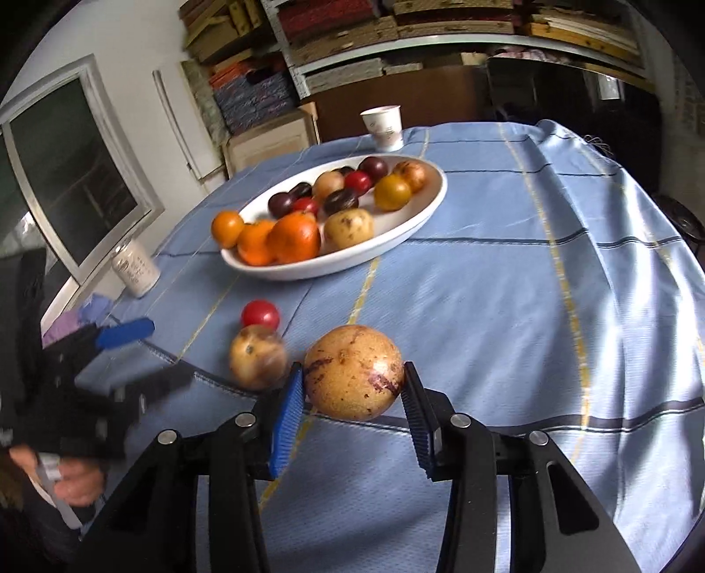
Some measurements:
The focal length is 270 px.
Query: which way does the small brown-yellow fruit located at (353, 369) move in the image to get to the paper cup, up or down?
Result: Up
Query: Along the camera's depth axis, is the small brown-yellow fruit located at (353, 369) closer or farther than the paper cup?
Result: Closer
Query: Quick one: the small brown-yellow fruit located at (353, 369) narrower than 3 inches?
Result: Yes
